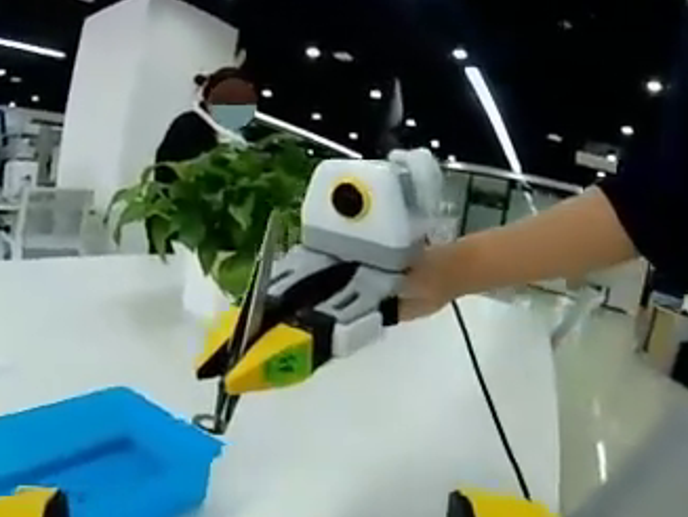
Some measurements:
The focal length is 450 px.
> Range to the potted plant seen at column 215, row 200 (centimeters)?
66.4 cm
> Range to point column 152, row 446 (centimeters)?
31.5 cm
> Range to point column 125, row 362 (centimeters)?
49.8 cm
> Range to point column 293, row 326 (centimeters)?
22.8 cm
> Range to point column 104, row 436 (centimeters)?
31.2 cm
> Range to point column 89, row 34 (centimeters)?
318.6 cm
